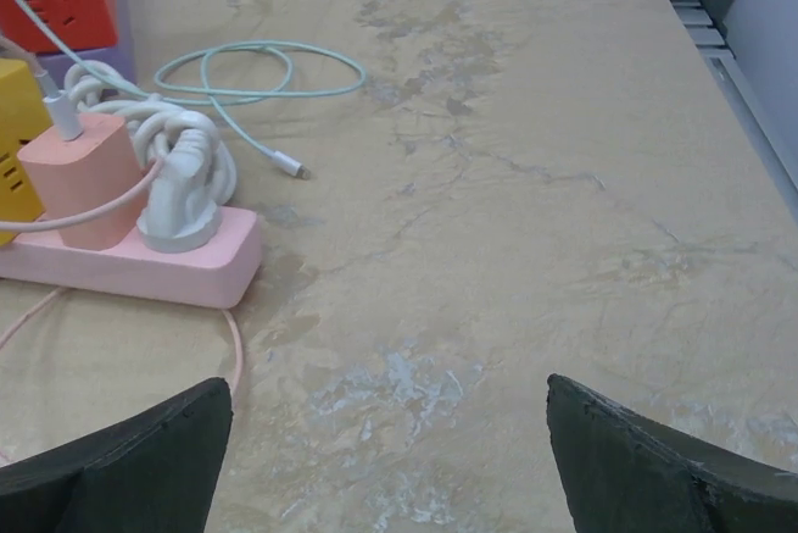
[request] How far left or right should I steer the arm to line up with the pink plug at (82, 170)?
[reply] Left by 11.8 centimeters
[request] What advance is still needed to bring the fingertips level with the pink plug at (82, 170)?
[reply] 9.2 centimeters
